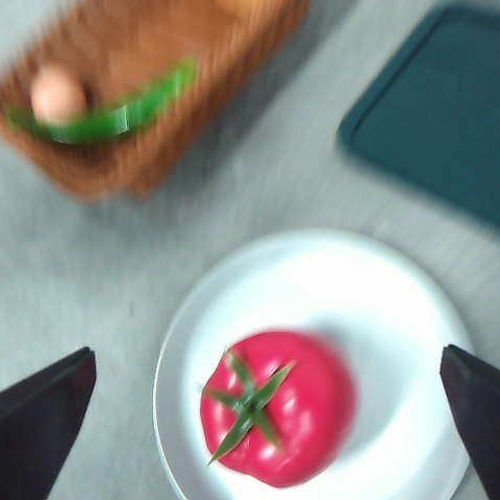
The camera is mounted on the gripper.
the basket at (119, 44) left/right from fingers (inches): left 5.6
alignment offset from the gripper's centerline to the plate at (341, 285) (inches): right 1.8 / down 2.2
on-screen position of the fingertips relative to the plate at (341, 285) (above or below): below
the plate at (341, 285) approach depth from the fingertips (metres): 0.162
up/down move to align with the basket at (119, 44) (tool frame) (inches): up 3.6
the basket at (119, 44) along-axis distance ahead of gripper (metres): 0.385
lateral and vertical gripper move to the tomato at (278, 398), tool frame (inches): right 0.2 / down 2.9
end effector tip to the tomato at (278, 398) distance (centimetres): 10.6
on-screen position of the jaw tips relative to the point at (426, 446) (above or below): above
